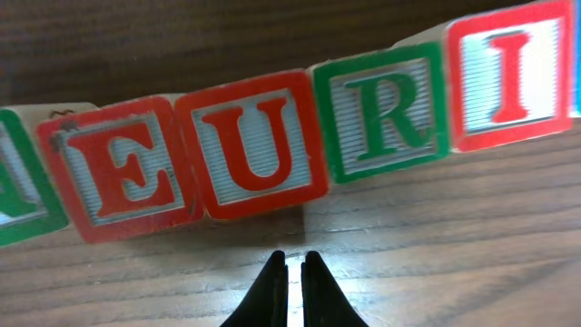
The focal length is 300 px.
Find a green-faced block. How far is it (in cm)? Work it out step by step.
Location: (379, 94)
Endpoints: (323, 124), (445, 101)
Size in the image = √((445 - 323)² + (124 - 101)²) = 124 px
Physical size ≈ 2.9 cm
Distance = focal length × physical size / size in the image = 300 × 2.9 / 124 = 7.0 cm
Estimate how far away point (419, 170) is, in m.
0.104
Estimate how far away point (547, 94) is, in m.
0.069
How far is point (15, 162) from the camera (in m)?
0.064
